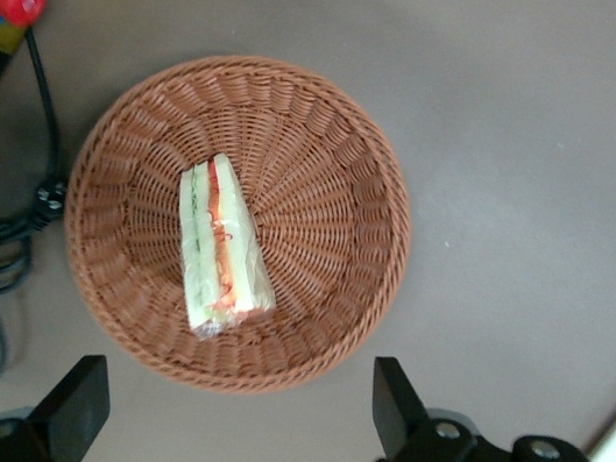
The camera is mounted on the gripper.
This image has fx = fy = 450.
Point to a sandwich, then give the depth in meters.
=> (219, 241), 0.349m
